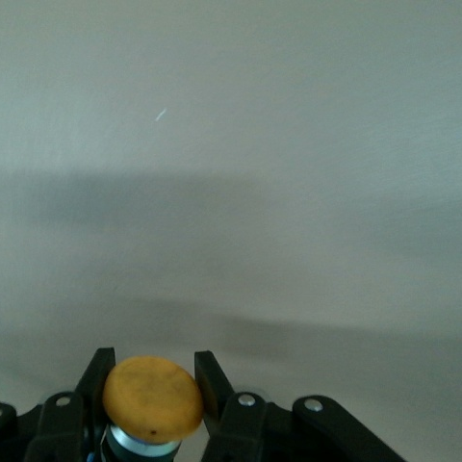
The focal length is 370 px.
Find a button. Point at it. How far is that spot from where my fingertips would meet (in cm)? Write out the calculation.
Where the fingertips would meet: at (156, 368), depth ≈ 16.4 cm
Button: at (153, 398), depth ≈ 12.8 cm
Forward = object depth − fingertip depth = 12.8 − 16.4 = -3.6 cm
Right of the fingertips ≈ 0.1 cm
Down from the fingertips ≈ -0.2 cm
Total distance = √(forward² + right² + down²) = √((-3.6)² + 0.1² + (-0.2)²) = 3.6 cm
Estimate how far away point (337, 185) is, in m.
0.194
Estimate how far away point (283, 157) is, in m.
0.199
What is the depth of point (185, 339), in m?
0.226
